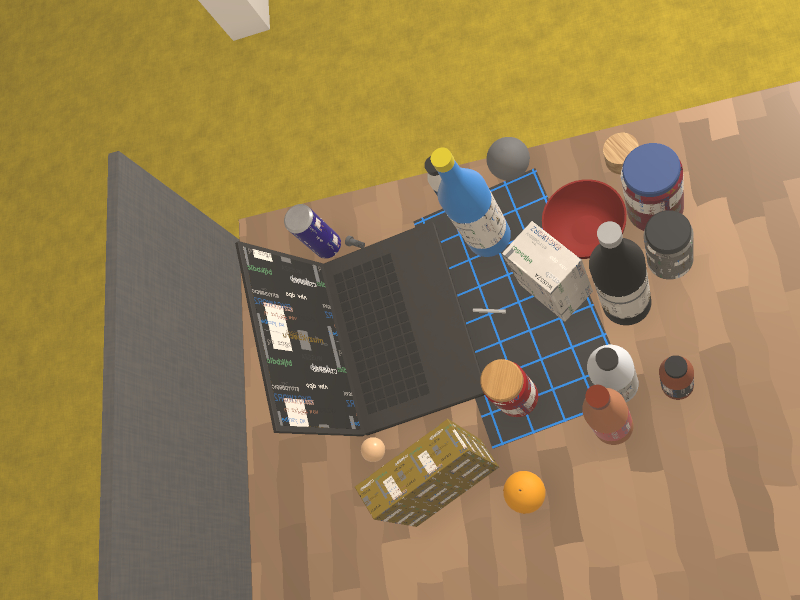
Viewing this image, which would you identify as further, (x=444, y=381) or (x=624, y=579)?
(x=444, y=381)

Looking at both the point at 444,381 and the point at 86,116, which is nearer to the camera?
the point at 444,381

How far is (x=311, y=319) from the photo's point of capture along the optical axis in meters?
1.414

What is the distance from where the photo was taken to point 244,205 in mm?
2743

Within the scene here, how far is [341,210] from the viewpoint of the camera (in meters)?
1.547

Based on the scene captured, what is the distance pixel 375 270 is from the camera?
1.472 meters

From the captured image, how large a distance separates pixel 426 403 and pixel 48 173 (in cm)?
224.0

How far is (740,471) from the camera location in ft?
3.952

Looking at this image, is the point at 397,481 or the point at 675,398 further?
the point at 675,398

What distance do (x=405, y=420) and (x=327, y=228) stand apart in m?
0.361

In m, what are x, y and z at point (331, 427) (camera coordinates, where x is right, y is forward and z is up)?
(-0.109, 1.332, -0.202)

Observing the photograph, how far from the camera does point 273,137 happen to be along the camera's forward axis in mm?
2788

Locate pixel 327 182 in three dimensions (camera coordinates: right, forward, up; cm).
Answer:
(-23.0, 266.7, 37.3)

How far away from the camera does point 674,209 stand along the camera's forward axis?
4.198 feet

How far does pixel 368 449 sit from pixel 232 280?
1.648 ft

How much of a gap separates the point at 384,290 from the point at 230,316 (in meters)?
0.347

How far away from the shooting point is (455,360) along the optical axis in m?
1.377
